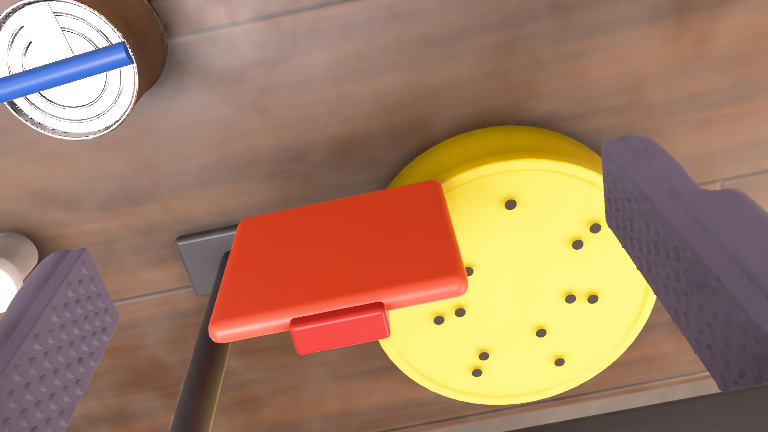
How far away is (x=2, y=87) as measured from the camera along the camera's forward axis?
11.35 inches

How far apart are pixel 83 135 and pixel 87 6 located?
0.057 m

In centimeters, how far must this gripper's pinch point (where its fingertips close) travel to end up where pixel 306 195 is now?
23.4

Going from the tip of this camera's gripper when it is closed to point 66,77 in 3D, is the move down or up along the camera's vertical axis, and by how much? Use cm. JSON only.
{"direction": "up", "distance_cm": 6.1}

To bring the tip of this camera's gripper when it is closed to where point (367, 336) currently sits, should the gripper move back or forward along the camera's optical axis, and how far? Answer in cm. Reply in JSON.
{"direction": "forward", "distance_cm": 10.4}

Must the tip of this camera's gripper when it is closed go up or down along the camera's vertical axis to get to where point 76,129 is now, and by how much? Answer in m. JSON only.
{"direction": "up", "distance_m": 0.042}

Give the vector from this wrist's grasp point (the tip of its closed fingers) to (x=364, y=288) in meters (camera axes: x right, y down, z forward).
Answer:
(0.000, 0.023, 0.108)

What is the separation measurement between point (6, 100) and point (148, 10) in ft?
0.250

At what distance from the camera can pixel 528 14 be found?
343 mm

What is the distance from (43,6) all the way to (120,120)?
0.053 meters

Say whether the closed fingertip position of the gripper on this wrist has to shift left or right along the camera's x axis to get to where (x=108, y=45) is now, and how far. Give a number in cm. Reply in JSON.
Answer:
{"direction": "left", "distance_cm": 10.5}

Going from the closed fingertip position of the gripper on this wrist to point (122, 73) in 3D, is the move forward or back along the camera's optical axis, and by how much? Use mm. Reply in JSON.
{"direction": "forward", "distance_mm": 143}

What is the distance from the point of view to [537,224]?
1.146ft

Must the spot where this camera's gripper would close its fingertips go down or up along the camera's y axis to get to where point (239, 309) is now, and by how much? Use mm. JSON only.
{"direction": "down", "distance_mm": 32}

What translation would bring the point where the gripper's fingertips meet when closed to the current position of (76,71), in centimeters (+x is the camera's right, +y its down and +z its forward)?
(-11.8, -6.3, 13.4)

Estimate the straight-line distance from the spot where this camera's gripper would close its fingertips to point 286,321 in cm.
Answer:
11.5

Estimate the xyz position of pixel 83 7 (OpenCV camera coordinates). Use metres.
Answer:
(-0.120, -0.083, 0.279)

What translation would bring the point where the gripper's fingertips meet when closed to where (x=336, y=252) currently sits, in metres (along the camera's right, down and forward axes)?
(-0.012, 0.011, 0.135)

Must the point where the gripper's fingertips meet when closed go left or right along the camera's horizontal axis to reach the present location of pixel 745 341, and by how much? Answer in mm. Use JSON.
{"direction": "right", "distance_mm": 56}

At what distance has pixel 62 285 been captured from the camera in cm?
13.8
